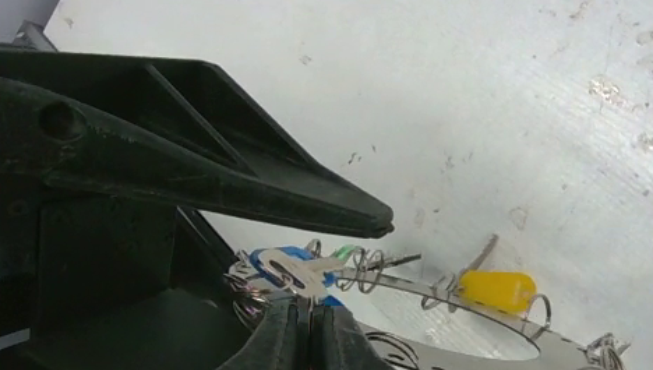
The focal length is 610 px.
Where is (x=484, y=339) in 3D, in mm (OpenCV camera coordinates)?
(90, 88, 338)

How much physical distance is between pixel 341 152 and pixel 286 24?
0.357 feet

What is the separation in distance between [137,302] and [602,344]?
236 millimetres

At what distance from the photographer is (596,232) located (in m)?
0.32

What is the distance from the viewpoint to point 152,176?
13.8cm

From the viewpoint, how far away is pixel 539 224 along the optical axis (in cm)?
33.3

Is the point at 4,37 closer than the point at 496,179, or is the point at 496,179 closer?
the point at 496,179

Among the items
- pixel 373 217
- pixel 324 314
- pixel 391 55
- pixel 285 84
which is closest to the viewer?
pixel 324 314

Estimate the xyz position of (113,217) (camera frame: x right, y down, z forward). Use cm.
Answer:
(-6.3, 1.0, 17.9)

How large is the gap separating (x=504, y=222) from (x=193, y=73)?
21.9 centimetres

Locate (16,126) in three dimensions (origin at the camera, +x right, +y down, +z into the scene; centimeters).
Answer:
(-6.4, -1.2, 12.6)

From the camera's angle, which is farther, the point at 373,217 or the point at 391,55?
the point at 391,55

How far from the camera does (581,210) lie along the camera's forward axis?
323 mm

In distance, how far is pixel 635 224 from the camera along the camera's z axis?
12.18 inches

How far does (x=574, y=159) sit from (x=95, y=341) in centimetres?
26.3

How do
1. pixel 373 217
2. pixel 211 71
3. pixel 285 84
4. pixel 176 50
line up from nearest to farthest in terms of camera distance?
pixel 373 217
pixel 211 71
pixel 285 84
pixel 176 50

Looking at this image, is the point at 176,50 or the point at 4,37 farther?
the point at 4,37

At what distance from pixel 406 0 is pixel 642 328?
239 mm

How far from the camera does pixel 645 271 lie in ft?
0.99

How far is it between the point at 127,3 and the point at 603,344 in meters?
0.46

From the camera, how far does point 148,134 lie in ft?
0.45

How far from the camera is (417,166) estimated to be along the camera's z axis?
14.76 inches

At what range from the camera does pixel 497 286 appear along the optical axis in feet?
1.11
